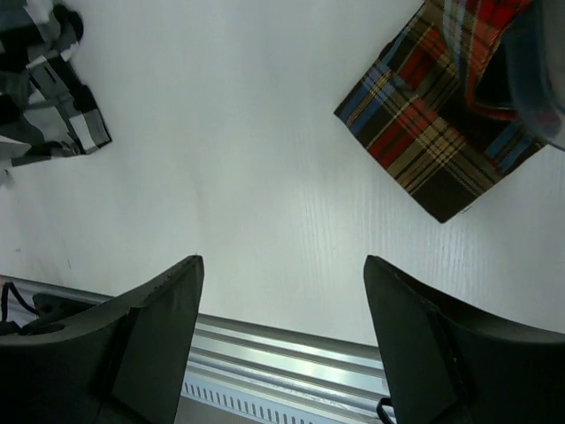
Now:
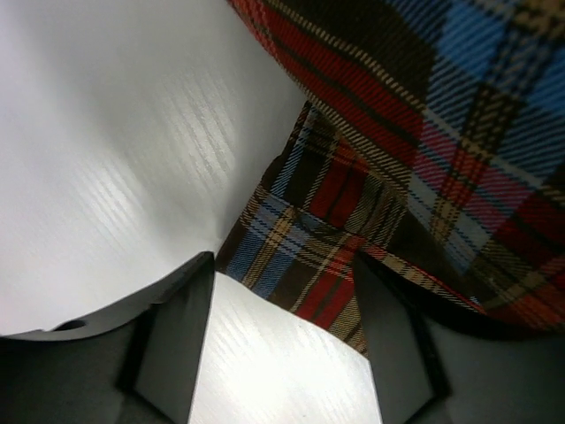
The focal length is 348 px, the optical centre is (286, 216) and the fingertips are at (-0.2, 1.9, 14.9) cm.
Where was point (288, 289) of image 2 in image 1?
[370, 129]
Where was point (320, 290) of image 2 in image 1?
[388, 133]
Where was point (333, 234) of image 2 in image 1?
[408, 91]
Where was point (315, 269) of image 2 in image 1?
[391, 116]
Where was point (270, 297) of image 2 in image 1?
[357, 134]
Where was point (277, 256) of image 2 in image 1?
[372, 102]
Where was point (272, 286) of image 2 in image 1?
[362, 125]
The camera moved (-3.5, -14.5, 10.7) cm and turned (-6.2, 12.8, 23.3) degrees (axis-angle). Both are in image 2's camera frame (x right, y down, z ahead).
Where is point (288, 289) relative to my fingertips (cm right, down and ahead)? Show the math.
In image 1: (370, 129)
Lens distortion: small
With the camera's turn undone = (370, 129) rotated by (6.2, -12.8, -23.3) degrees = (245, 79)
Parallax in y = 79 - 289 = -210 px
Pixels from centre = 79 - 216 = -137 px
Depth = (focal length × move down - pixels from centre × move ahead) / parallax = (348 × (-14.5) - (-137) × 10.7) / (-210) = (-5046 - (-1465.9)) / (-210) = -3580.1 / (-210) = 17.0 cm
Right of the camera = (x - centre x) × depth / focal length = (288 - 286) × 17.0 / 348 = 0.1 cm
Down from the camera = (y - centre y) × depth / focal length = (289 - 216) × 17.0 / 348 = 3.6 cm
Offset = (right, down, depth) - fingertips = (0.1, 3.6, 17.0) - (-0.2, 1.9, 14.9) = (0.3, 1.7, 2.1) cm
Between the fingers? no
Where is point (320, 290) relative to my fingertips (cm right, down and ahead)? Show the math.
In image 1: (388, 133)
Lens distortion: small
With the camera's turn undone = (388, 133) rotated by (6.2, -12.8, -23.3) degrees = (263, 77)
Parallax in y = 77 - 290 = -213 px
Pixels from centre = 77 - 216 = -139 px
Depth = (focal length × move down - pixels from centre × move ahead) / parallax = (348 × (-14.5) - (-139) × 10.7) / (-213) = (-5046 - (-1487.3)) / (-213) = -3558.7 / (-213) = 16.7 cm
Right of the camera = (x - centre x) × depth / focal length = (320 - 286) × 16.7 / 348 = 1.6 cm
Down from the camera = (y - centre y) × depth / focal length = (290 - 216) × 16.7 / 348 = 3.6 cm
Offset = (right, down, depth) - fingertips = (1.6, 3.6, 16.7) - (-0.2, 1.9, 14.9) = (1.8, 1.7, 1.8) cm
Between the fingers? no
